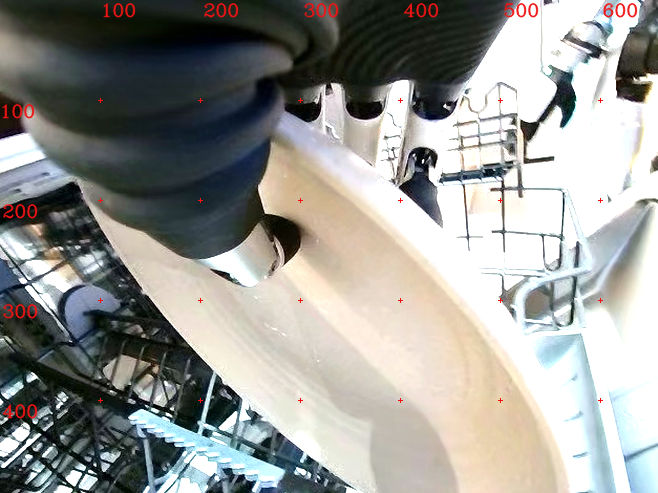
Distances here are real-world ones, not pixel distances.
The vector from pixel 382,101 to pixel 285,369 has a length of 15.9 centimetres.
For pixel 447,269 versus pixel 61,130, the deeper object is pixel 447,269.
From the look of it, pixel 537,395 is 7.9 centimetres from the camera.
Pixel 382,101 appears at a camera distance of 12.8 centimetres.
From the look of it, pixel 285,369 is 20.4 centimetres from the camera.
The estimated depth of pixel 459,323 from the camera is 10.1 centimetres.
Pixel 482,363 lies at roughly 10.3 centimetres from the camera.
